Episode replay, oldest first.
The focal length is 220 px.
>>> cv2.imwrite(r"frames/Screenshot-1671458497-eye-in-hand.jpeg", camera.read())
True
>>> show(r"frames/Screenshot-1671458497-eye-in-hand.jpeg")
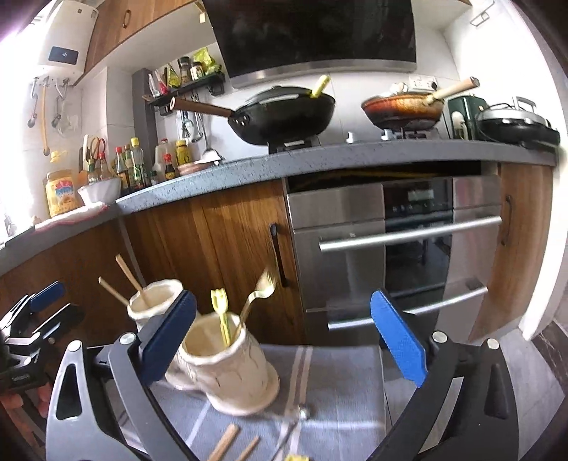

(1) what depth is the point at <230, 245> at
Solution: About 48.9cm from the camera.
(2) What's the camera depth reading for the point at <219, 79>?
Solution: About 81.8cm from the camera.
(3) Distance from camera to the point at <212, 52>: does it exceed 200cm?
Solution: No
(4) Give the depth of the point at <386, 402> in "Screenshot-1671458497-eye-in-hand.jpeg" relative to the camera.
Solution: 19.8cm.
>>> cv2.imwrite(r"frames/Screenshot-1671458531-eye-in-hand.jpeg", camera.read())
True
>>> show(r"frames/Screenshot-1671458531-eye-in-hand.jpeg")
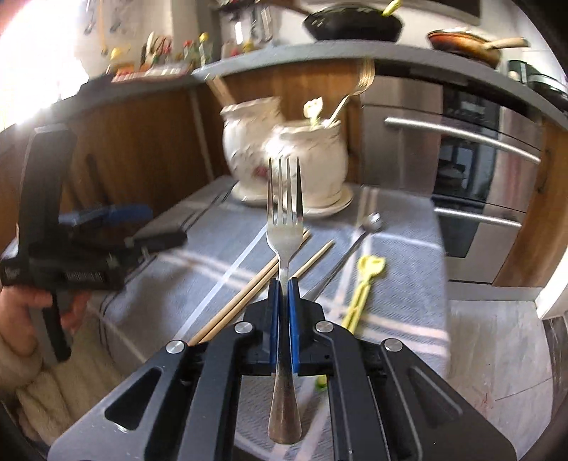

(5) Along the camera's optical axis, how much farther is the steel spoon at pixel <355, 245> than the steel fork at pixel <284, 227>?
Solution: Roughly 9.8cm.
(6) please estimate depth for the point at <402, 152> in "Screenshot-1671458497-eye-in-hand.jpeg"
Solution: Roughly 35.6cm.
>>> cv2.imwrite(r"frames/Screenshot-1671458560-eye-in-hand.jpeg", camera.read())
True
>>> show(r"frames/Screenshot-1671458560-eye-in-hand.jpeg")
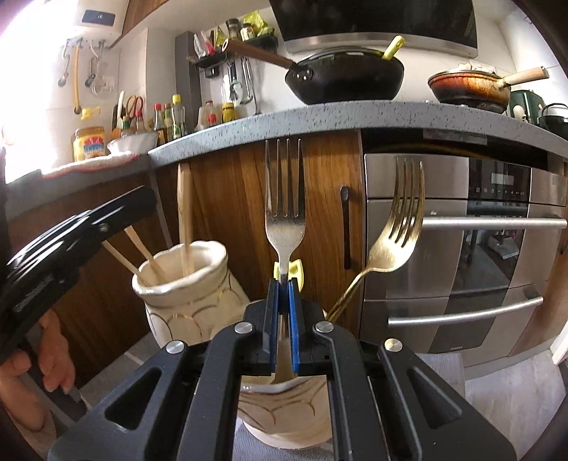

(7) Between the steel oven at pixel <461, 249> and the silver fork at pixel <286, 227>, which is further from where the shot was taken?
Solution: I think the steel oven.
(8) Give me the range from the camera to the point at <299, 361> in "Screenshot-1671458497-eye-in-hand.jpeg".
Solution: Maybe 27.7cm.
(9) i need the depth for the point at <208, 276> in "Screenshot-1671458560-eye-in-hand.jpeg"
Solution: I'd say 13.8cm.
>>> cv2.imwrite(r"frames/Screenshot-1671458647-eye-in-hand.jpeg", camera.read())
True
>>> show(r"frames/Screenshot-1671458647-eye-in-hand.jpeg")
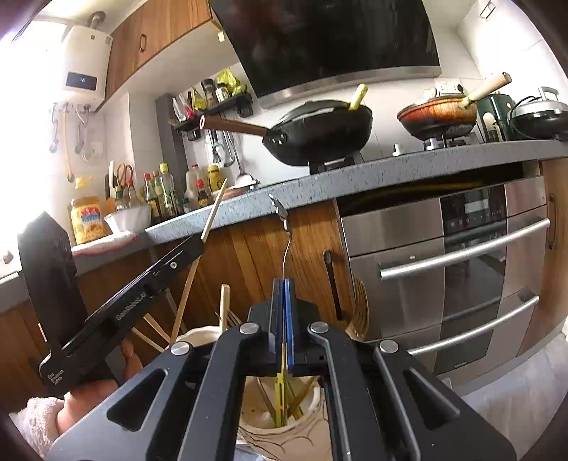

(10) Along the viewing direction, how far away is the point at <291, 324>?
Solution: Depth: 8.3cm.
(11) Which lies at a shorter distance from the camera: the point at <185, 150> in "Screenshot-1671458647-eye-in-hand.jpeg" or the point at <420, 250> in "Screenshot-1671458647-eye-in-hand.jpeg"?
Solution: It looks like the point at <420, 250> in "Screenshot-1671458647-eye-in-hand.jpeg" is nearer.
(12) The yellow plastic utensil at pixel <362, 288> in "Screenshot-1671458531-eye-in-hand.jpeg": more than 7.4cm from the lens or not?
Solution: Yes
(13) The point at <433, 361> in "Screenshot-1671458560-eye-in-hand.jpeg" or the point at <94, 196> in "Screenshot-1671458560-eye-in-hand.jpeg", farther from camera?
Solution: The point at <94, 196> in "Screenshot-1671458560-eye-in-hand.jpeg" is farther.
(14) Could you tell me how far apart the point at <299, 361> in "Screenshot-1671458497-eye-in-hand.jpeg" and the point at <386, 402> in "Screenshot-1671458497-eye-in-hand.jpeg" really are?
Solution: Estimated: 14.3cm.
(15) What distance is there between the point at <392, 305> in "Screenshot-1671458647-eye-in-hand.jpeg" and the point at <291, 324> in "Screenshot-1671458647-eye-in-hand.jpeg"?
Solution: 39.5cm or so.
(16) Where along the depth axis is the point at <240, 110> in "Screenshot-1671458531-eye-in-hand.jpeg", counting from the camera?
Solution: 24.1cm from the camera.
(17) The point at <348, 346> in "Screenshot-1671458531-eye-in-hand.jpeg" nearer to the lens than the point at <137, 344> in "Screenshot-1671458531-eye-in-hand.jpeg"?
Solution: Yes
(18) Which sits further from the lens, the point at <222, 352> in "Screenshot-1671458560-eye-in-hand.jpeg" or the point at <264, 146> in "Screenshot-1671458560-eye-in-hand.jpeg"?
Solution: The point at <264, 146> in "Screenshot-1671458560-eye-in-hand.jpeg".
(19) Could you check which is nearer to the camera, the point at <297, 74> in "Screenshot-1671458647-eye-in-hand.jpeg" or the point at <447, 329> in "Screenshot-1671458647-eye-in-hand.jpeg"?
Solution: That's the point at <447, 329> in "Screenshot-1671458647-eye-in-hand.jpeg".
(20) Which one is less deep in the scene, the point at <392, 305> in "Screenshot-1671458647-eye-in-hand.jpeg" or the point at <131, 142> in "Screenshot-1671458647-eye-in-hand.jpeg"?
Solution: The point at <392, 305> in "Screenshot-1671458647-eye-in-hand.jpeg" is closer.
